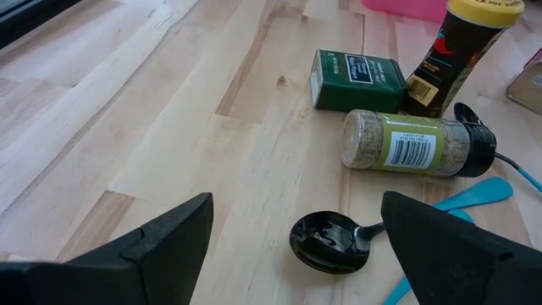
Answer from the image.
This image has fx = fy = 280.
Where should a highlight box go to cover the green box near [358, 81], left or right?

right

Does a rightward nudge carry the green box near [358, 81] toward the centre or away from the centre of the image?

away from the centre

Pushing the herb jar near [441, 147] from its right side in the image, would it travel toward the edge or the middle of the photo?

the middle

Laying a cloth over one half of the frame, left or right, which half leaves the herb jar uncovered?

left

